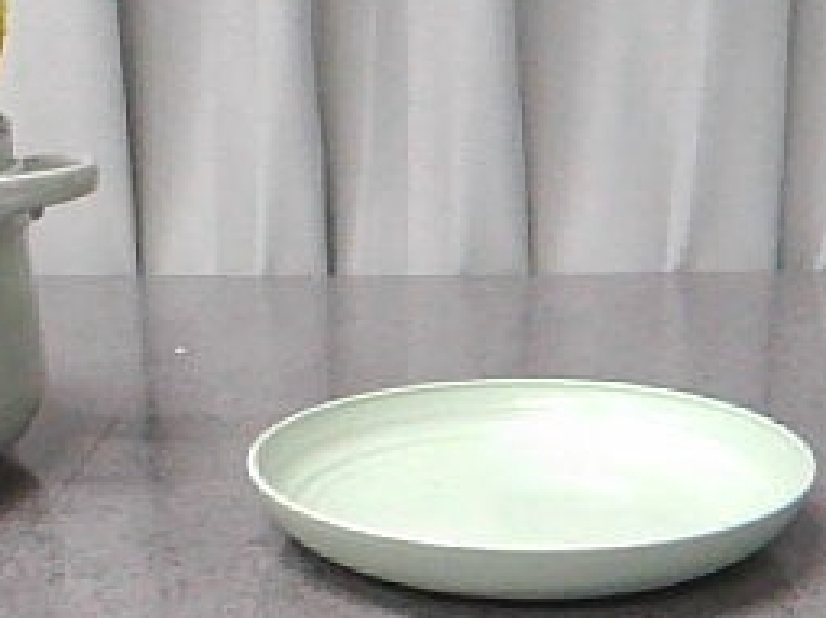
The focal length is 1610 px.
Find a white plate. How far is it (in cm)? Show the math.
Position in the image: (510, 490)
Opposite edges: (260, 488), (808, 488)
Span in pixels = 808 - 260 = 548 px
Physical span: about 18.6 cm
Distance from the camera = focal length * physical span / span in pixels = 1610 * 18.6 / 548 = 54.6 cm
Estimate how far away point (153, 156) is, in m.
1.025
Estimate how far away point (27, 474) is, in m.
0.647
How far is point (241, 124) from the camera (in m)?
1.010
